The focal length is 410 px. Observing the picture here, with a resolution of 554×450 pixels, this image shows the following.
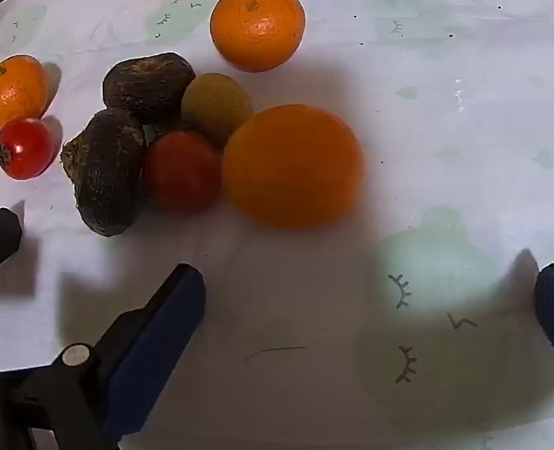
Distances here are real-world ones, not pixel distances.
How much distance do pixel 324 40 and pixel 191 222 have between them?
0.329 feet

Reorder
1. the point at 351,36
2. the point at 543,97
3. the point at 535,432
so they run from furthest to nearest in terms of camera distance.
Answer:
the point at 351,36
the point at 543,97
the point at 535,432

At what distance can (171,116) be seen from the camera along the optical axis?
146mm

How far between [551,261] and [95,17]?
0.279 m

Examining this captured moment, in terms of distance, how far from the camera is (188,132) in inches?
5.12

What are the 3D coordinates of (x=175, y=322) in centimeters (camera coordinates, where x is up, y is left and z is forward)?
(-2.6, 2.7, 10.3)

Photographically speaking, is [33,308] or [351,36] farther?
[351,36]

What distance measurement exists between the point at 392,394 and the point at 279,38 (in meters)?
0.131

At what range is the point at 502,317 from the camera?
0.101 meters

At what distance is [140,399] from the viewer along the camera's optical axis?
3.19 inches

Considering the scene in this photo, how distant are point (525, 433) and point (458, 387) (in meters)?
0.025

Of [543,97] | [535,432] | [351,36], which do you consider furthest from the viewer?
[351,36]

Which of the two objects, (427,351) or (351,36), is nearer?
(427,351)

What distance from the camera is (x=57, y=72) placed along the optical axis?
0.660ft

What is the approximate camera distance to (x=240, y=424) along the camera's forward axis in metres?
0.105

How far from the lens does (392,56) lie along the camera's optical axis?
15.5 centimetres

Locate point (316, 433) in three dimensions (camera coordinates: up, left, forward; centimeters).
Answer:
(-5.7, -0.8, 10.0)

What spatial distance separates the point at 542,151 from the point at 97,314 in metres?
0.167

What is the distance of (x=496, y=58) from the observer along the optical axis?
144 mm

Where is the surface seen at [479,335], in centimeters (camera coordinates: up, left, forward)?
(-3.3, -5.5, 10.1)

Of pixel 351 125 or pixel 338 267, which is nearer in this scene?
pixel 338 267

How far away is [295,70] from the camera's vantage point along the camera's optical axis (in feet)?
0.530
